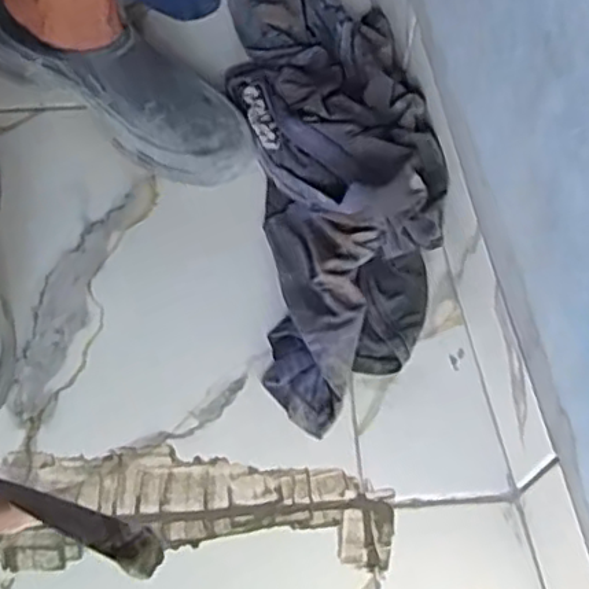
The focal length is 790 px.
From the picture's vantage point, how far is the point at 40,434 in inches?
24.22

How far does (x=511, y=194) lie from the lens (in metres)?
0.537

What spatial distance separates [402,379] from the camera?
0.641 metres

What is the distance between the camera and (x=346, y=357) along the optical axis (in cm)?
62.2

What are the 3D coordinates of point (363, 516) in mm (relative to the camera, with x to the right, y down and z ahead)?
(51, 166, 590)

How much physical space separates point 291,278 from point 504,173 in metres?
0.200

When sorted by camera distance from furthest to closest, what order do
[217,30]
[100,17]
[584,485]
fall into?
[217,30], [100,17], [584,485]

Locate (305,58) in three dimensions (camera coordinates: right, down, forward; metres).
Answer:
(0.010, -0.226, 0.764)

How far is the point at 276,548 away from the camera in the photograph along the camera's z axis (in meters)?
0.578

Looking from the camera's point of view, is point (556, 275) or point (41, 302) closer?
point (556, 275)

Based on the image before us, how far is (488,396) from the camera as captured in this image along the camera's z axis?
0.631m

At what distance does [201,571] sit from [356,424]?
0.160 meters

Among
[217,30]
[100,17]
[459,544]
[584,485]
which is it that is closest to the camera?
[584,485]

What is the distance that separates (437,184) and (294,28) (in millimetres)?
256

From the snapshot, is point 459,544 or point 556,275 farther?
point 459,544

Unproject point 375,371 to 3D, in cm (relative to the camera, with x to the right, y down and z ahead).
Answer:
(6.5, 6.2, 63.6)

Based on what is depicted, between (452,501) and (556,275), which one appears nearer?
(556,275)

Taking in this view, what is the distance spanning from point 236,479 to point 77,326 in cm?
18.8

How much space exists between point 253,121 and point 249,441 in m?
0.293

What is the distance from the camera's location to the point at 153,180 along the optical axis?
725 millimetres

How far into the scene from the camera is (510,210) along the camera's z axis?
545 mm

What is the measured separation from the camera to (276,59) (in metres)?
0.770

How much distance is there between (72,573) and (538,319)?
1.221 feet
